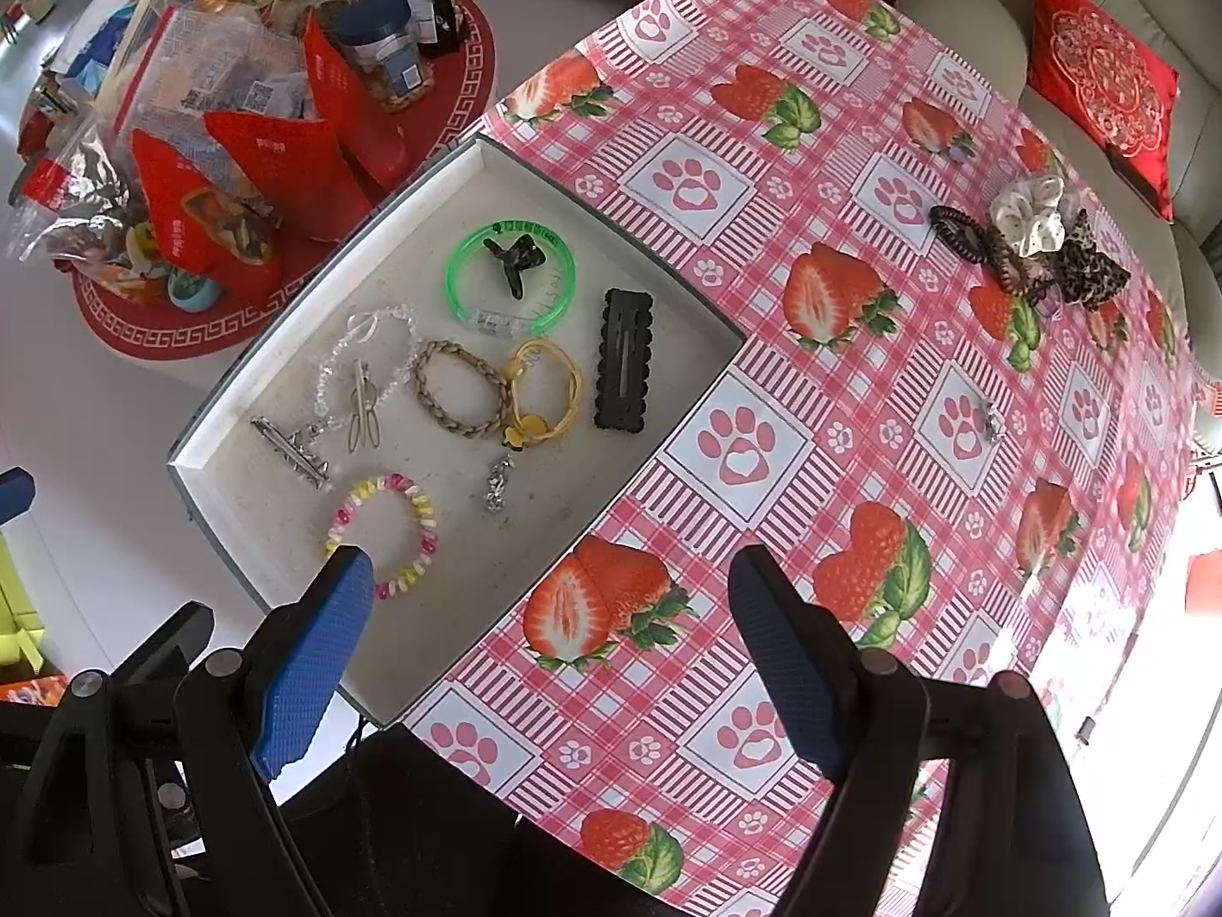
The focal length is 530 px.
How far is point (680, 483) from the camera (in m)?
0.29
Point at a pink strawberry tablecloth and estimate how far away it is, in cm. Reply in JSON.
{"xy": [822, 430], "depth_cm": 29.1}
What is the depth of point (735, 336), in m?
0.28
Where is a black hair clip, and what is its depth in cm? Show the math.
Location: (623, 361)
Edges: (618, 430), (630, 290)
Size in pixels = √((630 − 618)² + (430 − 290)²) = 141 px
Physical size ≈ 8.0 cm
Depth = focal length × physical size / size in pixels = 530 × 8.0 / 141 = 30.1 cm
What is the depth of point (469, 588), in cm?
27.9
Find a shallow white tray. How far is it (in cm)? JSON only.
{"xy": [235, 490], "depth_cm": 29.8}
